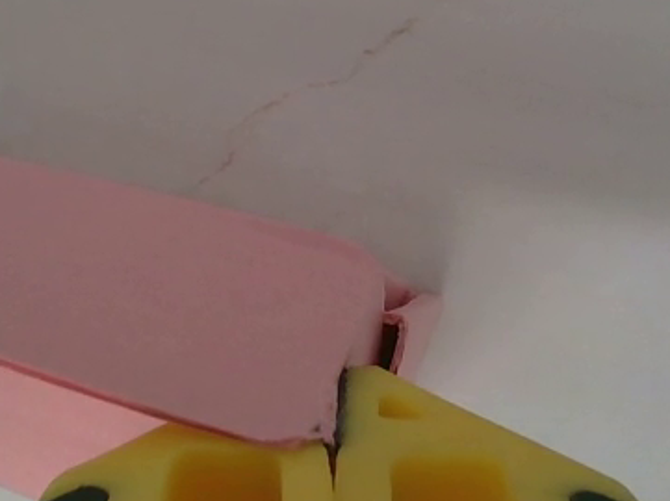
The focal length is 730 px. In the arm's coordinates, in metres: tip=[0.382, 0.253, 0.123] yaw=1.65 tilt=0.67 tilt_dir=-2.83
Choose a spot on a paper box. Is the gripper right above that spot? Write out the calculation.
Paper box: at (36, 299)
Going straight down, the gripper lands at: (405, 348)
Offset right in the image ≈ -0.036 m
Offset up in the image ≈ 0.014 m
Image right, in the arm's axes = (cos(yaw), sin(yaw)) = (cos(1.65), sin(1.65)) = (-0.079, 0.997)
Image up, in the arm's axes = (-sin(yaw), cos(yaw)) = (-0.997, -0.079)
Move = offset right * image right + offset up * image up = -0.036 * (-0.079, 0.997) + 0.014 * (-0.997, -0.079) = (-0.011, -0.037) m
Target = tip + move = (0.382, 0.253) + (-0.011, -0.037) = (0.371, 0.216) m
Distance to move = sqrt((-0.011)^2 + (-0.037)^2) = 0.039 m
Lined up (within 0.02 m)? 0.039 >= 0.02, so no
